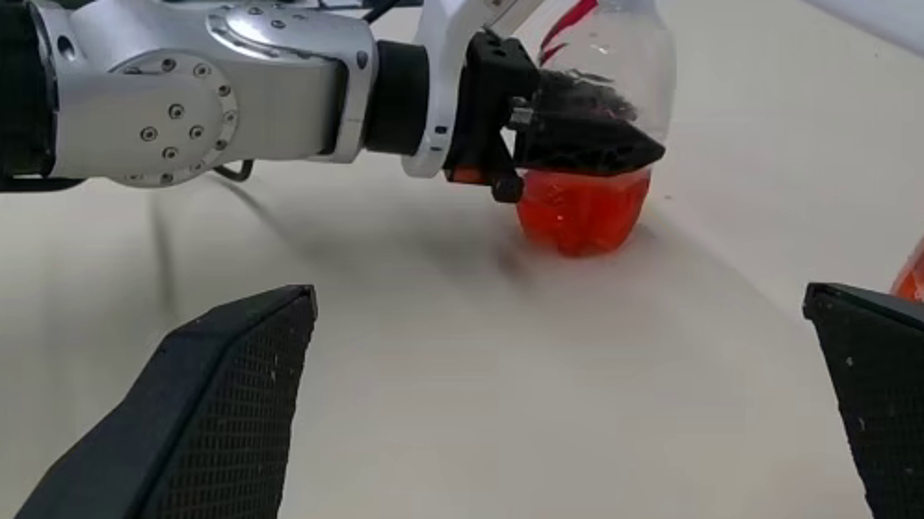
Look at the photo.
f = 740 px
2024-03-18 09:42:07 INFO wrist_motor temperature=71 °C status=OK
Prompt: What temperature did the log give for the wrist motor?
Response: 71 °C

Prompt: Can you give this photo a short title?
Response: Robot arm gripping a bottle

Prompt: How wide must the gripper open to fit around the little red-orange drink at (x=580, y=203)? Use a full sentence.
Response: From the image, the width of the little red-orange drink at (x=580, y=203) is estimated at 61mm.

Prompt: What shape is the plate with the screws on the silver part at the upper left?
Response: Round

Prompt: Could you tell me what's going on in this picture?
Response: A silver and black robot arm holds a clear bottle with red-orange liquid in it over a pale surface, while two dark gripper fingers show in the foreground.

